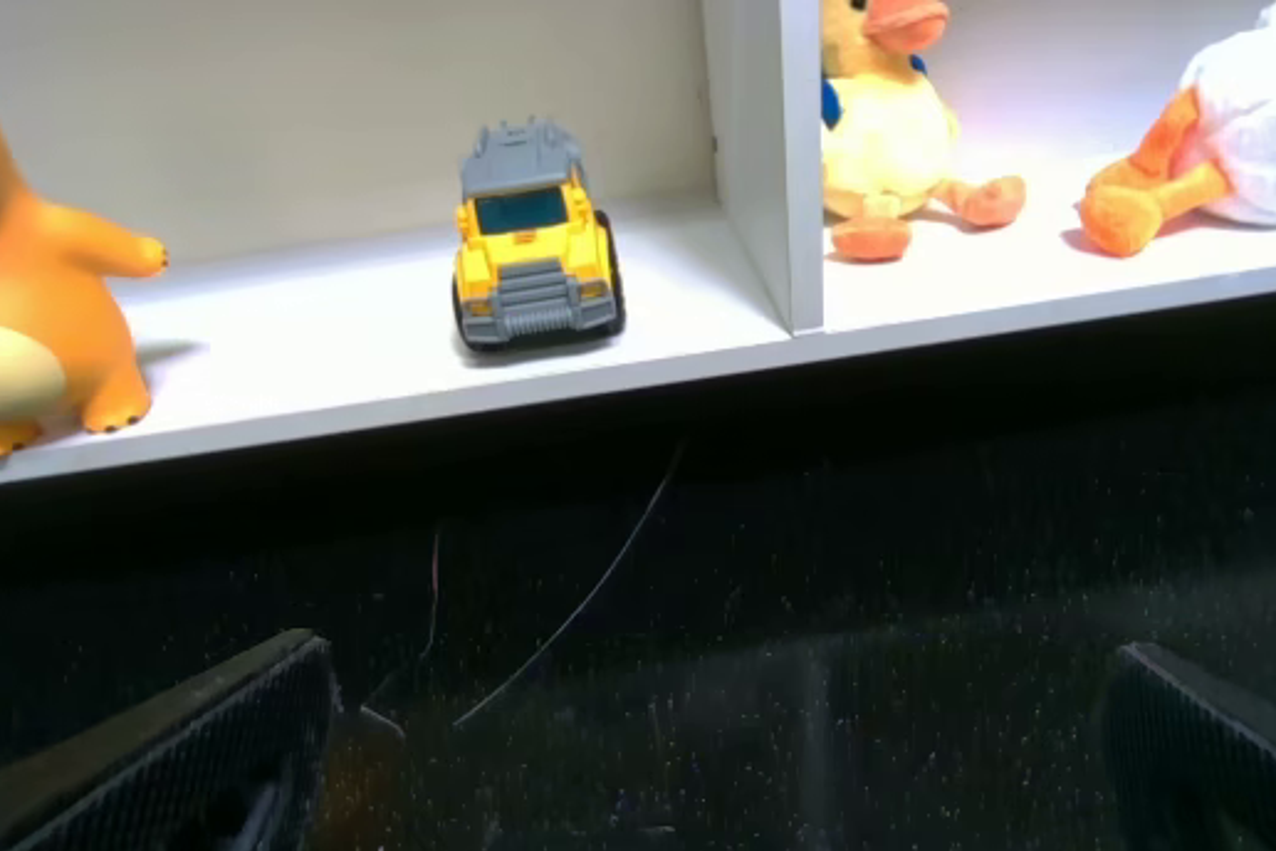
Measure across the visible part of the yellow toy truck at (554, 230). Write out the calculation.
Actual span ~ 5.4 cm
Endpoints: (460, 242), (607, 224)
Span in the image = sqrt((607 - 460)**2 + (242 - 224)**2) = 148 px
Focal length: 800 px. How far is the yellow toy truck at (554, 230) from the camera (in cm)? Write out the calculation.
Depth = focal length * actual span / span in the image = 800 * 5.4 / 148 = 29.2 cm
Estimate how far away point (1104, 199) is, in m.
0.324
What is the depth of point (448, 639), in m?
0.320
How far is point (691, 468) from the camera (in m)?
0.401
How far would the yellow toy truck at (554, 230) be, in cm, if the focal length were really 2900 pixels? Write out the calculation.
Depth = focal length * actual span / span in the image = 2900 * 5.4 / 148 = 105.8 cm
